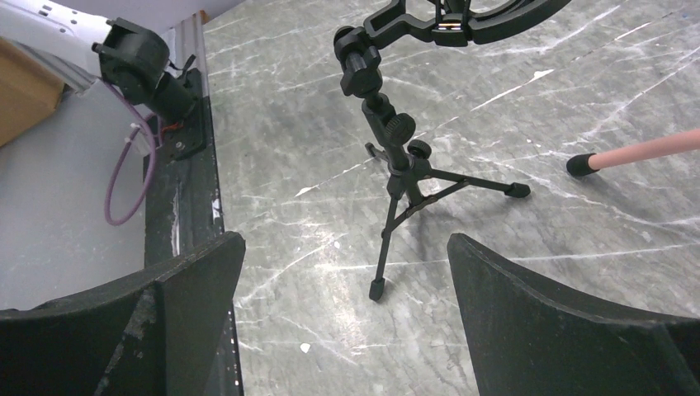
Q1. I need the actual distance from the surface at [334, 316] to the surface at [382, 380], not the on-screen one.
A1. 74 mm

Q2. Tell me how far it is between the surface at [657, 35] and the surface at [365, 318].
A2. 421 mm

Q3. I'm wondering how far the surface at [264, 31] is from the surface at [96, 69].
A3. 274 mm

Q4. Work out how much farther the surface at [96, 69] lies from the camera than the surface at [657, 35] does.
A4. 98 mm

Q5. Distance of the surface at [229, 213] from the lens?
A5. 461 mm

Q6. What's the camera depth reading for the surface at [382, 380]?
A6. 309 mm

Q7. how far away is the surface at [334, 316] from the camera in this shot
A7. 350 mm

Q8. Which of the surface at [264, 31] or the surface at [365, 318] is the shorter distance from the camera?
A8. The surface at [365, 318]

